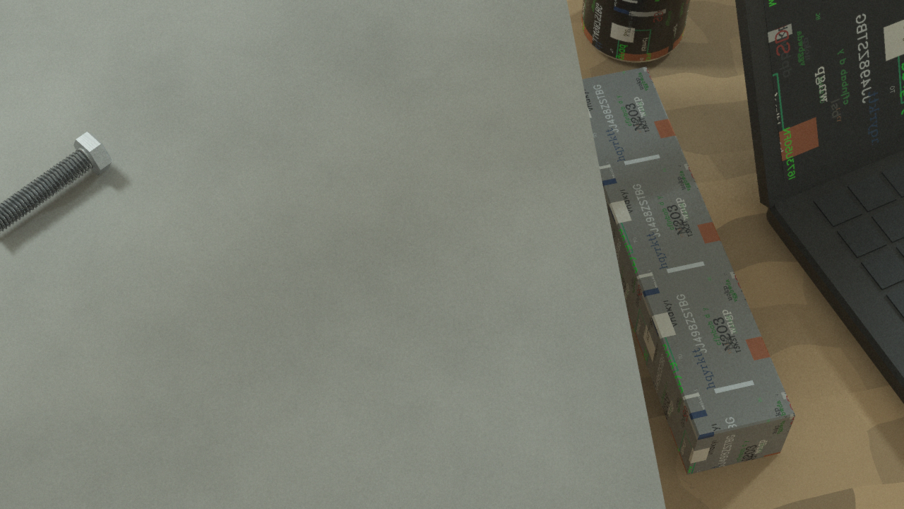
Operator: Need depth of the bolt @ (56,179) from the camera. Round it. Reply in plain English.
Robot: Depth: 18 in.
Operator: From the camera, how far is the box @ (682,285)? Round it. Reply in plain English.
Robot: I'd say 24 in.
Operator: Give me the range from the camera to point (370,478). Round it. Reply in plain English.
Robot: Roughly 16 in from the viewpoint.
